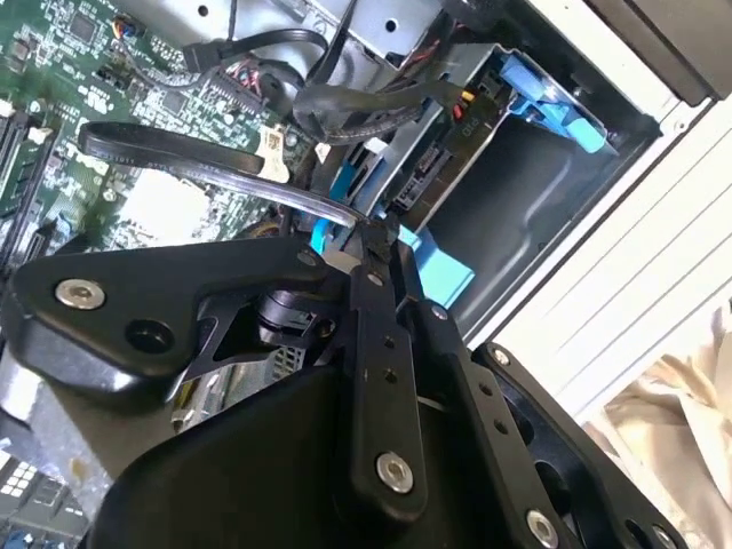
Question: Judge whether the carrier at (372, 246) lies more than 0.2m away from the camera.
Answer: no

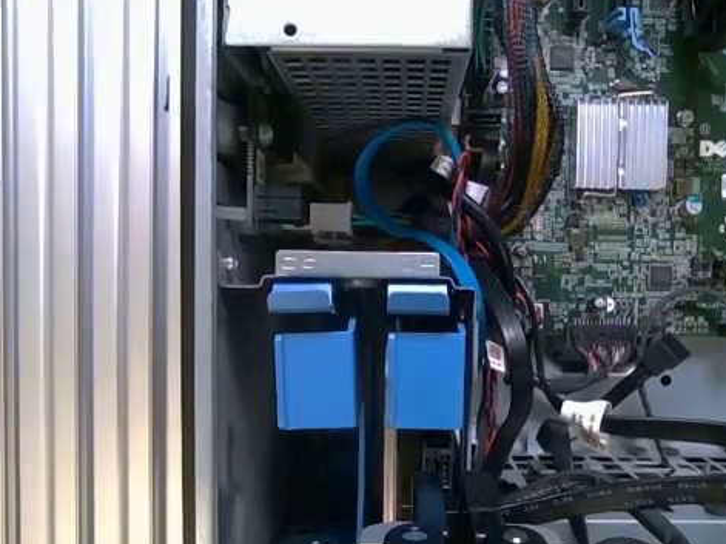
Question: Judge whether the disk at (421, 466) lies more than 0.07m away from the camera.
Answer: yes

